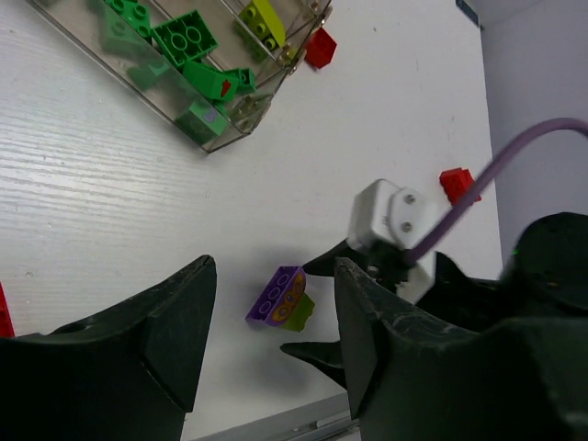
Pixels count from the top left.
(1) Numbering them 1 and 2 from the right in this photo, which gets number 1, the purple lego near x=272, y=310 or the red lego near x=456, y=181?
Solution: the red lego
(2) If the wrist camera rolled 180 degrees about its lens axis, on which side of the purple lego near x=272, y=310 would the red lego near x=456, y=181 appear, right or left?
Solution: left
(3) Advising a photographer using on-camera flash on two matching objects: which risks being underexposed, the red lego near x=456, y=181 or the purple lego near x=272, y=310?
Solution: the red lego
